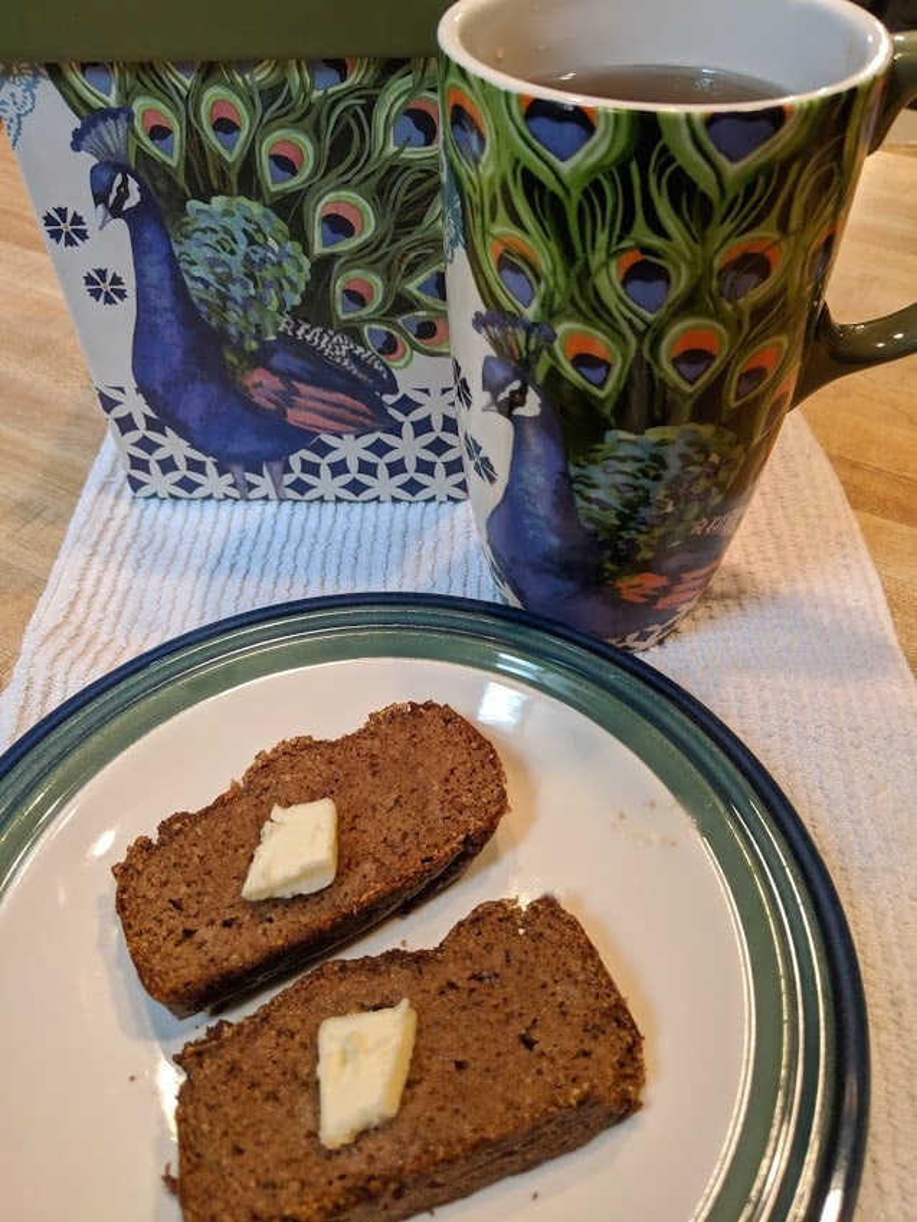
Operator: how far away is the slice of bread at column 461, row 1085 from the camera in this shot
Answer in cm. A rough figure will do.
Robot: 30
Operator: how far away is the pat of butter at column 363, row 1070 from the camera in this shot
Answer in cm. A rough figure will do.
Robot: 30
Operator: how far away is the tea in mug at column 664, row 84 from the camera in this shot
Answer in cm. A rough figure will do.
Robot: 34
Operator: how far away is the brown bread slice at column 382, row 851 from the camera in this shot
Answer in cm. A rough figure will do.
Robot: 34
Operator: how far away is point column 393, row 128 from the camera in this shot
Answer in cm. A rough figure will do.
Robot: 36
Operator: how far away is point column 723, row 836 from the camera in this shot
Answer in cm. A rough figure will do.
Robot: 33
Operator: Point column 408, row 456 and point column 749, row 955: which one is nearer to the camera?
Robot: point column 749, row 955
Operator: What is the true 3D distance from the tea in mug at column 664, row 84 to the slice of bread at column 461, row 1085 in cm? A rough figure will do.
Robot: 24
